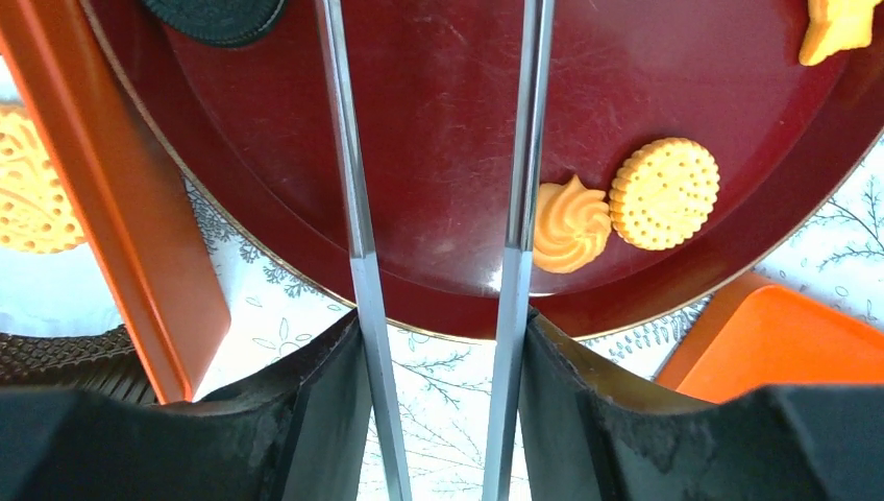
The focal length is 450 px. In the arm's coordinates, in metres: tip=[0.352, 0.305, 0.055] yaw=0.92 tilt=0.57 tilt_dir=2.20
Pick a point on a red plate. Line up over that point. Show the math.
Red plate: pixel (673, 68)
Where the gripper would land: (425, 265)
Error right in the image ≈ 0.104 m
Error up in the image ≈ 0.078 m
Image right, in the arm's axes = (cos(yaw), sin(yaw)) = (cos(0.92), sin(0.92)) = (0.606, 0.796)
Image up, in the arm's axes = (-sin(yaw), cos(yaw)) = (-0.796, 0.606)
Move = error right × image right + error up × image up = 0.104 × (0.606, 0.796) + 0.078 × (-0.796, 0.606) = (0.001, 0.130) m
Target = tip + move = (0.352, 0.305) + (0.001, 0.130) = (0.353, 0.435) m
Distance to move = √(0.001² + 0.130²) = 0.130 m
Lined up already (within 0.02 m)? 0.130 ≥ 0.02, so no
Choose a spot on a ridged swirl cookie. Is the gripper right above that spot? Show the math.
Ridged swirl cookie: pixel (572, 229)
Where the gripper would land: (425, 265)
Error right in the image ≈ 0.058 m
Error up in the image ≈ 0.016 m
Image right, in the arm's axes = (cos(yaw), sin(yaw)) = (cos(0.92), sin(0.92)) = (0.606, 0.796)
Image up, in the arm's axes = (-sin(yaw), cos(yaw)) = (-0.796, 0.606)
Move = error right × image right + error up × image up = 0.058 × (0.606, 0.796) + 0.016 × (-0.796, 0.606) = (0.022, 0.056) m
Target = tip + move = (0.352, 0.305) + (0.022, 0.056) = (0.374, 0.361) m
Distance to move = √(0.022² + 0.056²) = 0.060 m
Lined up (within 0.02 m)? 0.060 ≥ 0.02, so no
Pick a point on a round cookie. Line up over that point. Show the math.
Round cookie: pixel (664, 190)
Where the gripper would land: (425, 265)
Error right in the image ≈ 0.100 m
Error up in the image ≈ 0.030 m
Image right, in the arm's axes = (cos(yaw), sin(yaw)) = (cos(0.92), sin(0.92)) = (0.606, 0.796)
Image up, in the arm's axes = (-sin(yaw), cos(yaw)) = (-0.796, 0.606)
Move = error right × image right + error up × image up = 0.100 × (0.606, 0.796) + 0.030 × (-0.796, 0.606) = (0.037, 0.098) m
Target = tip + move = (0.352, 0.305) + (0.037, 0.098) = (0.389, 0.403) m
Distance to move = √(0.037² + 0.098²) = 0.105 m
Lined up already (within 0.02 m)? 0.105 ≥ 0.02, so no
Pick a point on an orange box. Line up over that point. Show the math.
Orange box: pixel (768, 338)
Where the gripper would land: (425, 265)
Error right in the image ≈ 0.192 m
Error up in the image ≈ -0.060 m
Image right, in the arm's axes = (cos(yaw), sin(yaw)) = (cos(0.92), sin(0.92)) = (0.606, 0.796)
Image up, in the arm's axes = (-sin(yaw), cos(yaw)) = (-0.796, 0.606)
Move = error right × image right + error up × image up = 0.192 × (0.606, 0.796) + (-0.060) × (-0.796, 0.606) = (0.164, 0.116) m
Target = tip + move = (0.352, 0.305) + (0.164, 0.116) = (0.516, 0.421) m
Distance to move = √(0.164² + 0.116²) = 0.201 m
Lined up already (within 0.02 m)? 0.201 ≥ 0.02, so no
